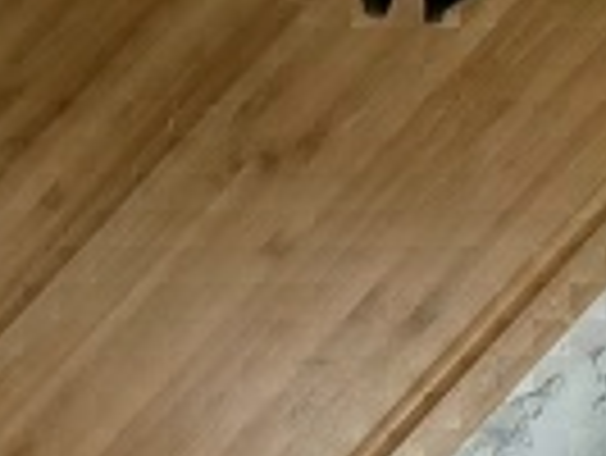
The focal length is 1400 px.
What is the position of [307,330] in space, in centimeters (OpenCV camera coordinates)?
(0.1, 3.4, 46.4)

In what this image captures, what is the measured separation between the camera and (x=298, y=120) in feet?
1.540

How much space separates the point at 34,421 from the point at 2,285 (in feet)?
0.153

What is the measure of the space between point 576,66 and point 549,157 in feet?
0.103

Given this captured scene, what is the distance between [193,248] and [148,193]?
0.078ft

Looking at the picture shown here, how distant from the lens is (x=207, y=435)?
461 mm

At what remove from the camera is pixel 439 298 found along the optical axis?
1.528ft

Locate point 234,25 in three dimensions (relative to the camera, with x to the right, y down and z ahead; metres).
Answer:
(-0.023, -0.068, 0.471)

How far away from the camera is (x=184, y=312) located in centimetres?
46.4

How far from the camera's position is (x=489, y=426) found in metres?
0.482

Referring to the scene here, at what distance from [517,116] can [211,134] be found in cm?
10.1

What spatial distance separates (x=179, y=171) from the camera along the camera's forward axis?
1.532 feet

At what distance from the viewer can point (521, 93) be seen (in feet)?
1.548

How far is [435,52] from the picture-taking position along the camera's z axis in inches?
18.61

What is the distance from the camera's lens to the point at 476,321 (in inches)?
18.32

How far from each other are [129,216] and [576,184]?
14.7cm

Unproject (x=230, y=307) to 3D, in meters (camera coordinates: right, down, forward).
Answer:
(-0.024, 0.026, 0.464)

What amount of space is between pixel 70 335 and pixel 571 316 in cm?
16.4
